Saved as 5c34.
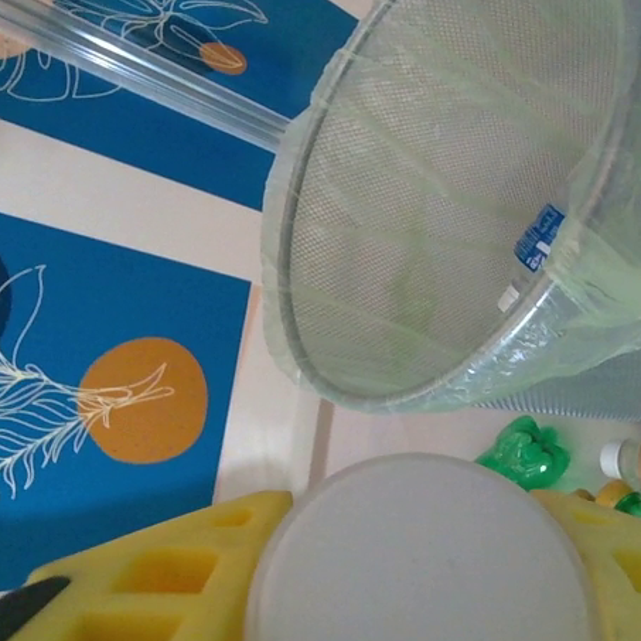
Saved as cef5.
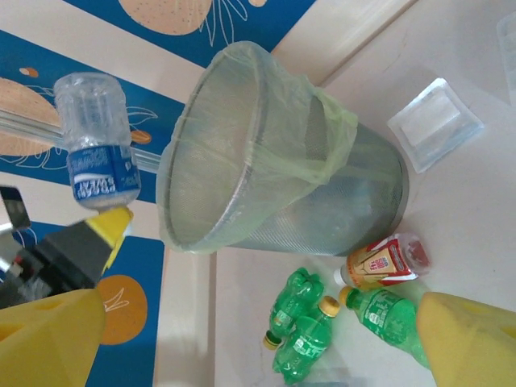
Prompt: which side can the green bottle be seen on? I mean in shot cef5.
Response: Right

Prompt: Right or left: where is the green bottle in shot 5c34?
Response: Right

